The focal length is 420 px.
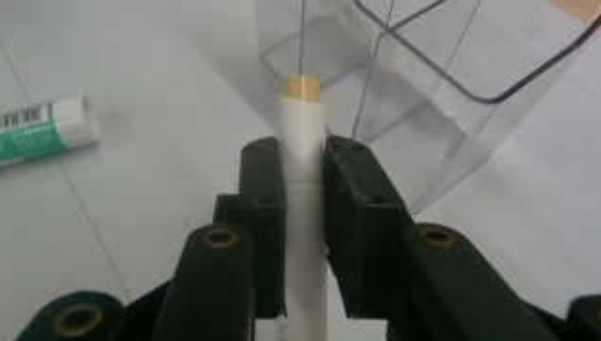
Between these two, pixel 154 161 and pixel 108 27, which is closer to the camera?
pixel 154 161

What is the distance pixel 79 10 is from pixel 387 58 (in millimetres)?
220

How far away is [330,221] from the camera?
96 mm

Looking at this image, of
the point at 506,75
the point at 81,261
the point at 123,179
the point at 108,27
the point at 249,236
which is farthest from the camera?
the point at 108,27

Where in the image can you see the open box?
(435, 54)

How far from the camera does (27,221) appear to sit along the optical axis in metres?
0.188

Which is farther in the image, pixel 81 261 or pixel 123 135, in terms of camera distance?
pixel 123 135

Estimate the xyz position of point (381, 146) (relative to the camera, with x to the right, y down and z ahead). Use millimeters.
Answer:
(35, -11, 184)

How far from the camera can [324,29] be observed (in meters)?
0.167

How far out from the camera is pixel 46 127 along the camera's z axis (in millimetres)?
187

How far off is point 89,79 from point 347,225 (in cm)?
20.8

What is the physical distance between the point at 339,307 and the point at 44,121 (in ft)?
0.522

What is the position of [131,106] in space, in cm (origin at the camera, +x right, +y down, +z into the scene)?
(-9.4, -3.6, 22.2)

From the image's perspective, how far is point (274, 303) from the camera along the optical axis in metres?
0.079

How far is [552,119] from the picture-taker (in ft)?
0.749

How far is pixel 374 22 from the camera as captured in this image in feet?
0.453

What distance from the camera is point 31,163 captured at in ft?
0.662

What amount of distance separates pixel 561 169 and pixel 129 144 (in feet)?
0.712
